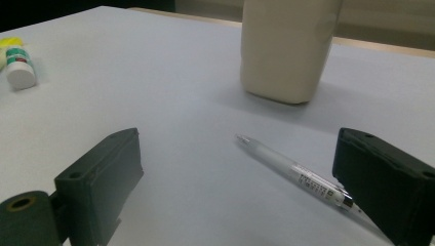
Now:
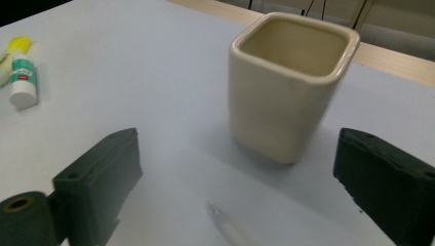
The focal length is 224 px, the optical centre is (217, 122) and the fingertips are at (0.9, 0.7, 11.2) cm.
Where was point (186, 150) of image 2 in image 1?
[200, 104]
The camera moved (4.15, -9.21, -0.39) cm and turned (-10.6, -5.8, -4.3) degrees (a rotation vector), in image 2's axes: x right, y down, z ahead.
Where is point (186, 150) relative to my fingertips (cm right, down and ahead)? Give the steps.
Same point in image 1: (200, 104)
Lens distortion: small
Corrected for the turn = (200, 104) rotated by (10.6, 5.8, 4.3) degrees = (226, 61)
Shift in y = 61 − 150 = -89 px
Pixels from centre = 61 − 122 = -61 px
Depth = (focal length × move down − pixels from centre × move ahead) ÷ shift = (224 × (-9.21) − (-61) × (-0.39)) ÷ (-89) = (-2063.04 − 23.79) ÷ (-89) = -2086.83 ÷ (-89) = 23.4 cm
Right of the camera = (x − centre x) × depth ÷ focal length = (186 − 217) × 23.4 ÷ 224 = -3.2 cm
Down from the camera = (y − centre y) × depth ÷ focal length = (150 − 122) × 23.4 ÷ 224 = 2.9 cm
Offset = (right, down, depth) − fingertips = (-3.2, 2.9, 23.4) − (0.9, 0.7, 11.2) = (-4.1, 2.2, 12.2) cm
Would the fingertips close on that exact spot? no
